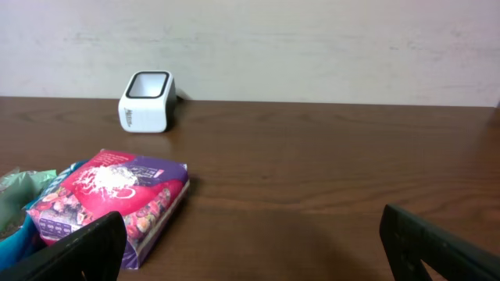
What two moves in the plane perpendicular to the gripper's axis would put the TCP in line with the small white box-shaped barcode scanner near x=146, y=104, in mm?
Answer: left: 186, then down: 62
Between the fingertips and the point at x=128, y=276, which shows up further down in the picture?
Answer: the point at x=128, y=276
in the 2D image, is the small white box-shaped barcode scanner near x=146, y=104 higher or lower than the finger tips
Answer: higher
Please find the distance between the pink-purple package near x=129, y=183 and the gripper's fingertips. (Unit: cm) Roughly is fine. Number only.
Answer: 21
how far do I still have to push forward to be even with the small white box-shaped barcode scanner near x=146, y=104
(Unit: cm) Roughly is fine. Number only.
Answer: 37
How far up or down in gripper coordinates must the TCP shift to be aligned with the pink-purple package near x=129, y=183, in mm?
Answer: down: 83
